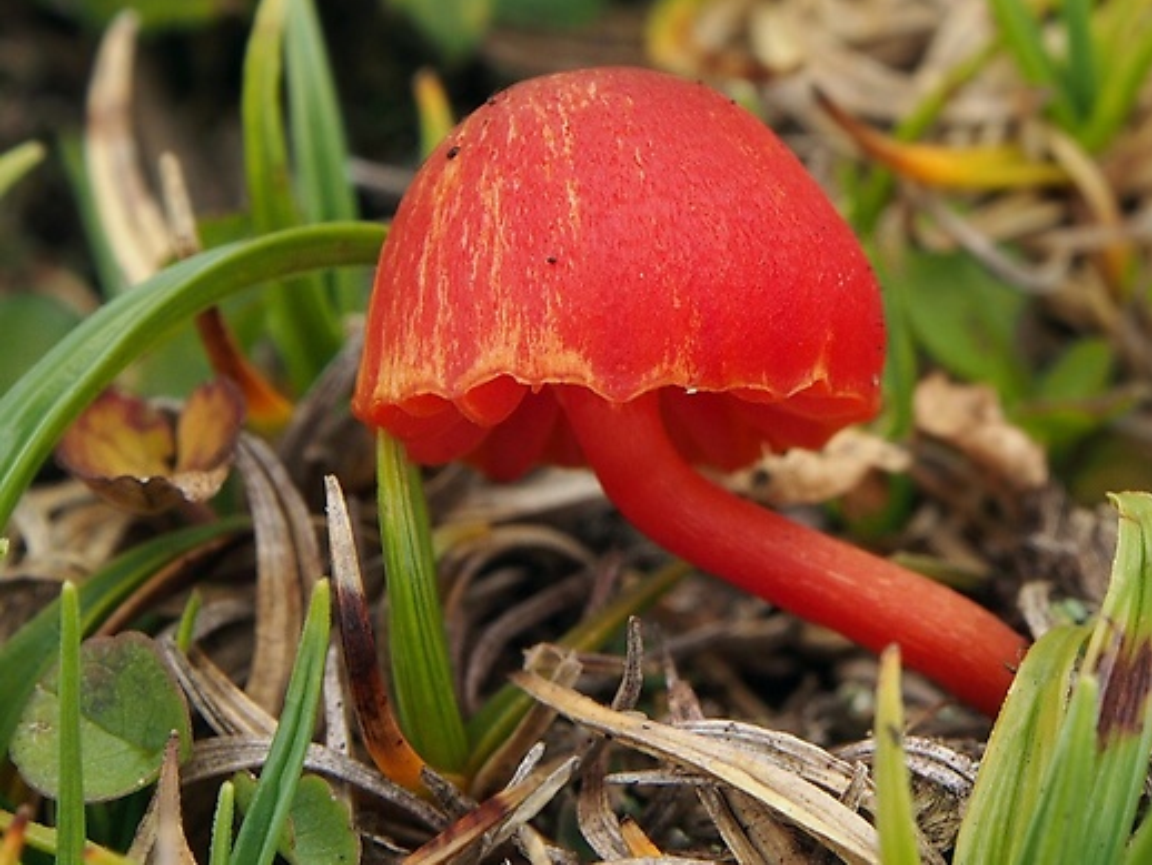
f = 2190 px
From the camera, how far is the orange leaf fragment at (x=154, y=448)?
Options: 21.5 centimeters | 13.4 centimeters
13.4 centimeters
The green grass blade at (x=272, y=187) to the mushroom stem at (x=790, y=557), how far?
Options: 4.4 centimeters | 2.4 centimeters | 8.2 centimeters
4.4 centimeters
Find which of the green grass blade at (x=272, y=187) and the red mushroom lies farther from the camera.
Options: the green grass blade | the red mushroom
the green grass blade
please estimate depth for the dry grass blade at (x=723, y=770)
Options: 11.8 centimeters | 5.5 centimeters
11.8 centimeters
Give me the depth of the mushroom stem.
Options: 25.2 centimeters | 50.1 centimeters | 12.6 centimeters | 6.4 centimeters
12.6 centimeters
